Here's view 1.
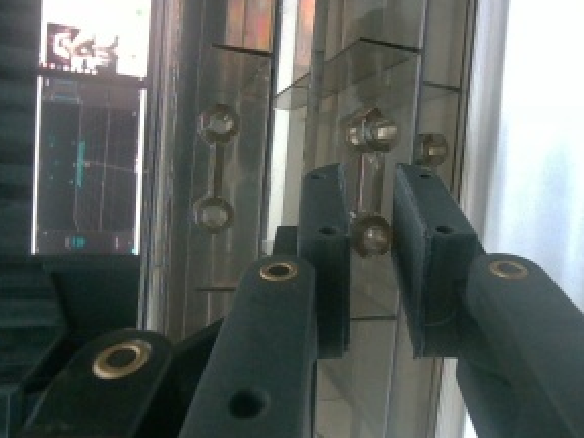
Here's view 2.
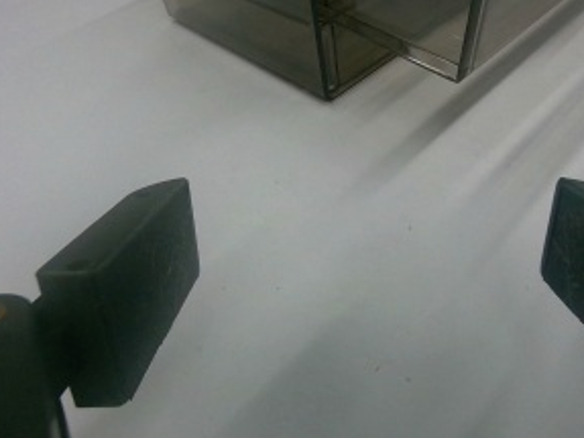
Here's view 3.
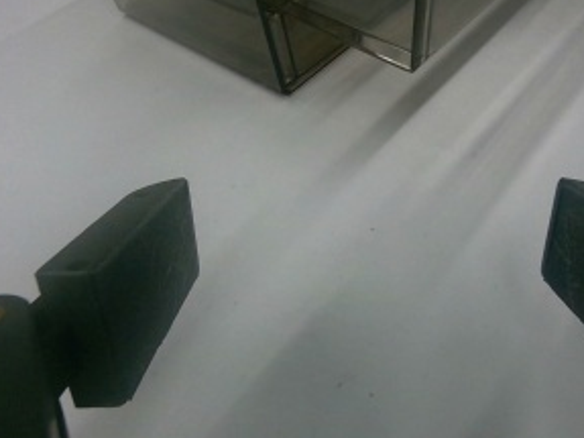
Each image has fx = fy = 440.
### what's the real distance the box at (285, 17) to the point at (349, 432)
about 135 mm

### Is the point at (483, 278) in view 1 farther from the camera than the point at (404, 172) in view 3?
no

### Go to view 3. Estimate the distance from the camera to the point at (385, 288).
about 125 mm

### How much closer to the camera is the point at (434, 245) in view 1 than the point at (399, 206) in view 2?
71 mm

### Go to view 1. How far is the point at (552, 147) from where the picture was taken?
about 116 mm

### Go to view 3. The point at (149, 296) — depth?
about 82 mm

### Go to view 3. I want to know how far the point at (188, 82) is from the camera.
about 204 mm

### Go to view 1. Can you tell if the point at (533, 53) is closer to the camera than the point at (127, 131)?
yes

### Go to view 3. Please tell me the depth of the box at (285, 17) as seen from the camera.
about 158 mm

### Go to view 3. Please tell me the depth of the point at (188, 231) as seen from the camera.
about 98 mm

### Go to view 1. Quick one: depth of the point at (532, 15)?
about 125 mm

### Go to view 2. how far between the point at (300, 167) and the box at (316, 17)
about 55 mm

